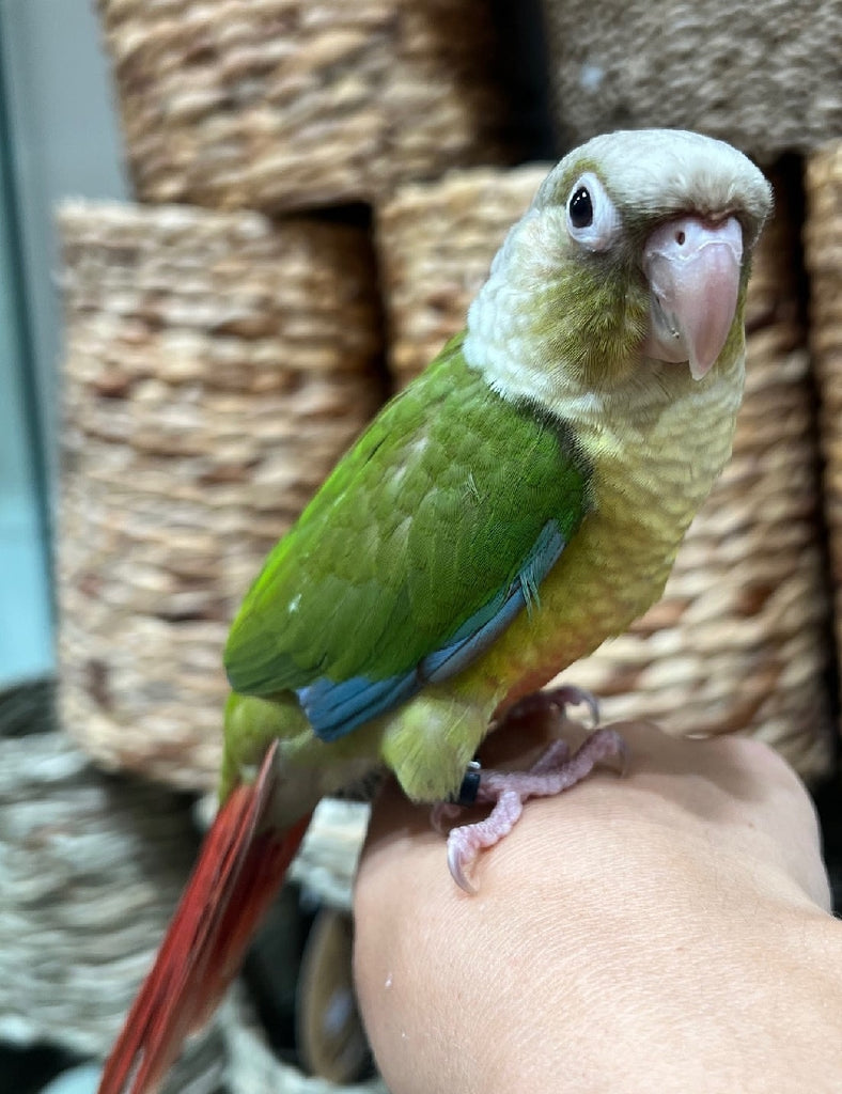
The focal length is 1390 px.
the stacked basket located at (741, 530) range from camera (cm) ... 39
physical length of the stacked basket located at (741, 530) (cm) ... 20
